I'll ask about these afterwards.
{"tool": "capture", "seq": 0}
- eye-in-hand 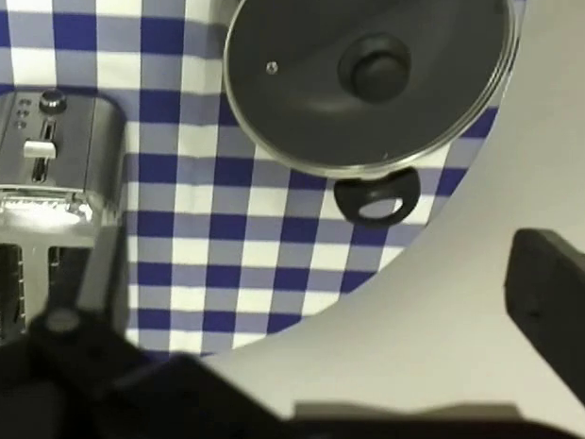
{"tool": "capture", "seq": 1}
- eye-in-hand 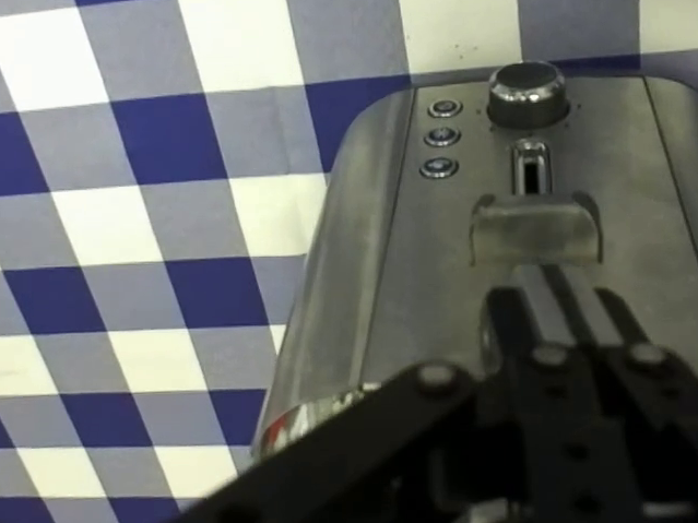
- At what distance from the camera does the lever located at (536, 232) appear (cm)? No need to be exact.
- 19cm
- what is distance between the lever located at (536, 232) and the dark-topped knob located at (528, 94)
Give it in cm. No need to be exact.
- 7cm
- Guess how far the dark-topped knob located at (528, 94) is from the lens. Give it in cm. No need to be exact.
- 24cm
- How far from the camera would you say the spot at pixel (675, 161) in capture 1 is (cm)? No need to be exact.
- 23cm
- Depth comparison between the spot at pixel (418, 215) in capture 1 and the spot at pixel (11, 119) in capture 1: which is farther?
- The spot at pixel (11, 119) in capture 1
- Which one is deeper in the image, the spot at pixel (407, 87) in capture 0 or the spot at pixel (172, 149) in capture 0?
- The spot at pixel (172, 149) in capture 0
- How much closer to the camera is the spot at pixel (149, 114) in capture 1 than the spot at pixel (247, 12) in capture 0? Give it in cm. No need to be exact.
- 21cm
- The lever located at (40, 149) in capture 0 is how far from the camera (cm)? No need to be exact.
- 59cm
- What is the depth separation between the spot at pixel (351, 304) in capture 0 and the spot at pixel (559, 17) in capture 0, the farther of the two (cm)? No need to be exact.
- 28cm
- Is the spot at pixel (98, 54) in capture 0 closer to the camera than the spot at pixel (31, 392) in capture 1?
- No
